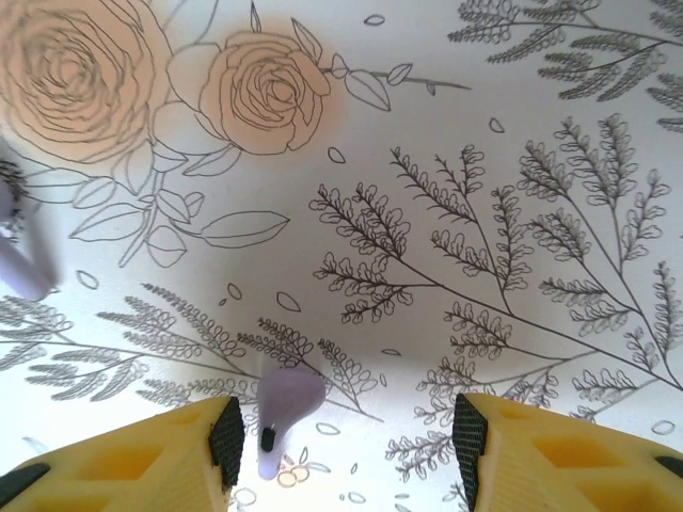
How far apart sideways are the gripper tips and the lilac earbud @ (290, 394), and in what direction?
0.015 meters to the left
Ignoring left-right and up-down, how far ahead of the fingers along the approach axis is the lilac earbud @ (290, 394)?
0.011 meters
